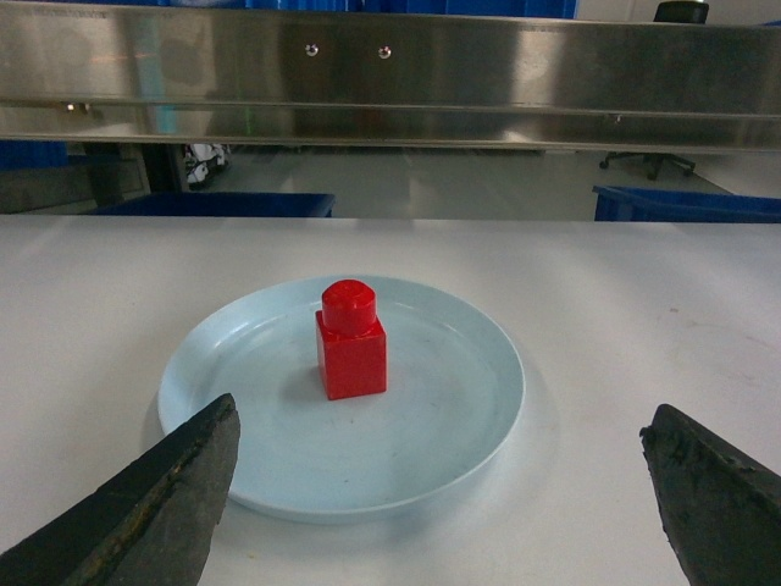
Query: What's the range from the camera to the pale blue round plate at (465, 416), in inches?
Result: 9.9in
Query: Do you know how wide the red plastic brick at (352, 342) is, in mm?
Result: 34mm
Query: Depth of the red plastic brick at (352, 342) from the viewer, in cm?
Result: 24.1cm
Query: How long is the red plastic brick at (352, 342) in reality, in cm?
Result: 6.3cm
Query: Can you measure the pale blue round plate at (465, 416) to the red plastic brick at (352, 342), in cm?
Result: 7.1cm
